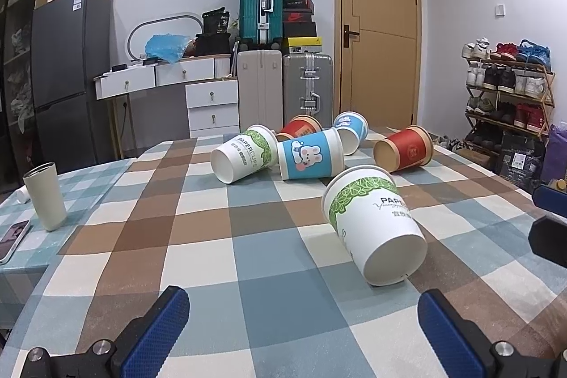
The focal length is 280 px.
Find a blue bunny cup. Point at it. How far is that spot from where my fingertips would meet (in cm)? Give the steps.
Where the fingertips would meet: at (302, 281), depth: about 13.1 cm
Blue bunny cup: at (313, 155), depth: about 36.1 cm
Ahead = object depth - fingertip depth = 36.1 - 13.1 = 23.0 cm
Right of the fingertips: about 1.4 cm
Down from the fingertips: about -10.7 cm
Total distance = sqrt(ahead^2 + right^2 + down^2) = sqrt(23.0^2 + 1.4^2 + (-10.7)^2) = 25.4 cm
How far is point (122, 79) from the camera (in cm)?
134.9
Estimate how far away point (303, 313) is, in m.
0.182
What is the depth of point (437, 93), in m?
2.318
